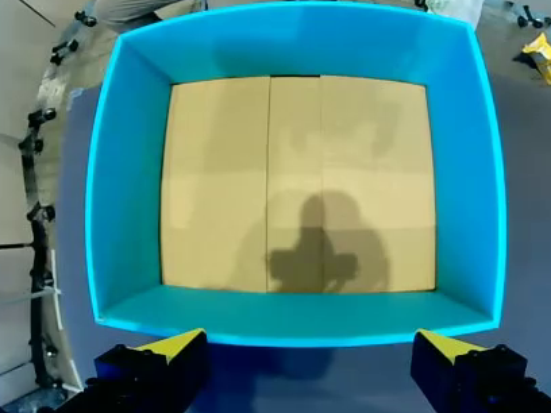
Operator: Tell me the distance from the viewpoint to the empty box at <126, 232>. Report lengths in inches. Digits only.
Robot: 11.2
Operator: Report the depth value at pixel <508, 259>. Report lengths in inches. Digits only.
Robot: 11.9
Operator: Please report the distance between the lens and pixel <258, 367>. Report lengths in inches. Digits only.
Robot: 13.2
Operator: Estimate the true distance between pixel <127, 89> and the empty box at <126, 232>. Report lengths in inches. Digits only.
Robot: 6.2
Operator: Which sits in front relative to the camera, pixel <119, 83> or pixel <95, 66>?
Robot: pixel <119, 83>
